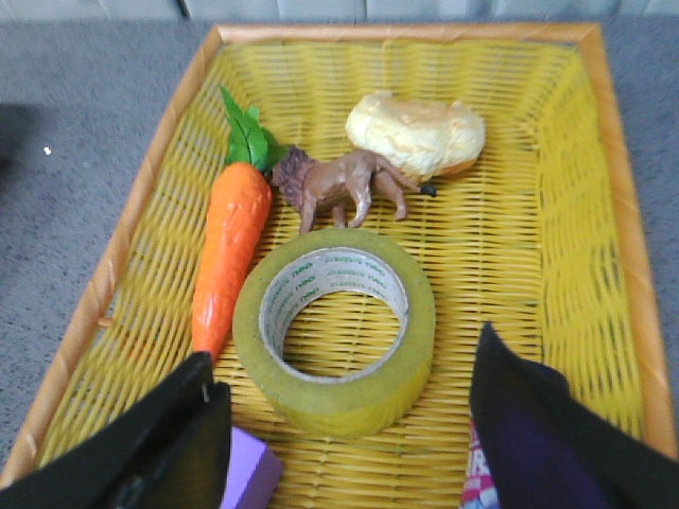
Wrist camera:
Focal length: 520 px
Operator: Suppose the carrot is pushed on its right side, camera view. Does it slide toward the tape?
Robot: no
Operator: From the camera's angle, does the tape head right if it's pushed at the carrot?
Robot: no
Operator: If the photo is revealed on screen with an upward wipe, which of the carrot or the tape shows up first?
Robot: the tape
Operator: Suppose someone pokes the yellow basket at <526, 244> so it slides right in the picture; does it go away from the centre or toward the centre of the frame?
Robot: away from the centre
